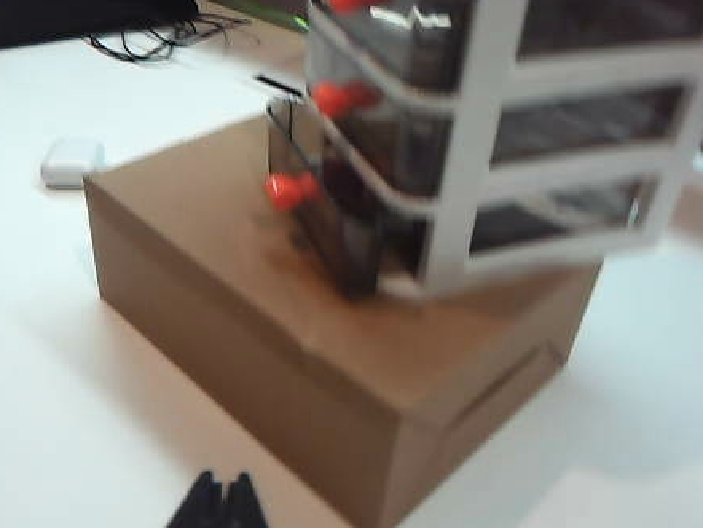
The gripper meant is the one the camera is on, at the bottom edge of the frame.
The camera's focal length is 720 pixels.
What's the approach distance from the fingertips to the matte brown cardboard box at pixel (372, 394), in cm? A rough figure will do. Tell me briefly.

The matte brown cardboard box is 15 centimeters ahead.

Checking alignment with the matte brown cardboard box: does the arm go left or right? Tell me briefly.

Going by the photo, right.

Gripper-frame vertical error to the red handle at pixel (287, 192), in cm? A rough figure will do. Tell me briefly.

Move 9 centimeters down.

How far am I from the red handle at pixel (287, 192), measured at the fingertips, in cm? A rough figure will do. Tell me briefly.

27 centimeters in a straight line.

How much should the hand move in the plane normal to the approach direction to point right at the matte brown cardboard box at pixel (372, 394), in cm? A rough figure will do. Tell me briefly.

You'd move 4 centimeters to the right and 13 centimeters down.

